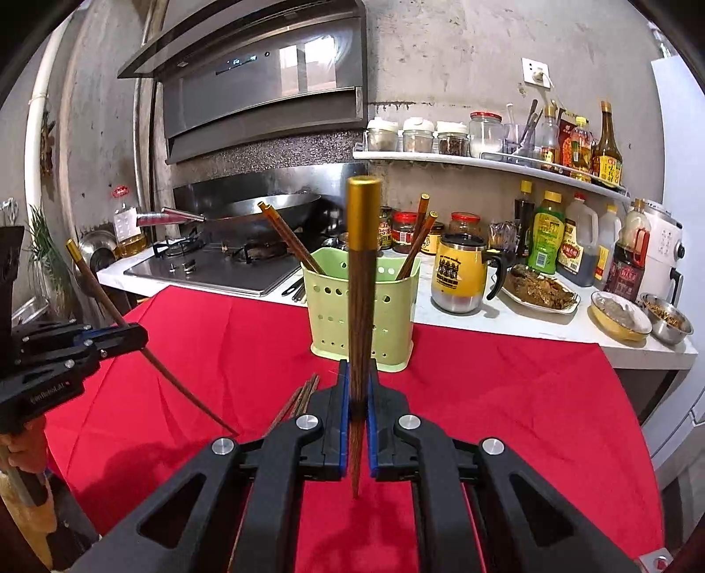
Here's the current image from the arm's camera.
Question: Tell me: the yellow mug at x=458, y=277 or the green perforated chopstick holder at x=393, y=323, which is nearer the camera?
Answer: the green perforated chopstick holder

Question: Depth reading at the spot at pixel x=191, y=365? Round it.
Answer: about 35 centimeters

Question: Is the distance from the camera to the spot at pixel x=349, y=488 greater than the distance to the spot at pixel x=401, y=440?
Answer: yes

Question: I wonder if the spot at pixel x=388, y=102 is further away from the camera than the spot at pixel x=462, y=475.
Answer: yes

Question: Relative to the camera, is the spot at pixel x=398, y=431 farther off than the spot at pixel x=348, y=68?
Answer: no

Question: distance the yellow mug at x=458, y=277 and the spot at pixel x=398, y=431
Round it.
Answer: about 40 centimeters

Question: Find the distance between the green perforated chopstick holder at x=393, y=323 and the spot at pixel x=349, y=488. Round it.
Answer: about 19 centimeters

Question: The spot at pixel x=388, y=102 to the spot at pixel x=191, y=365, how far? Round it.
Answer: about 81 centimeters

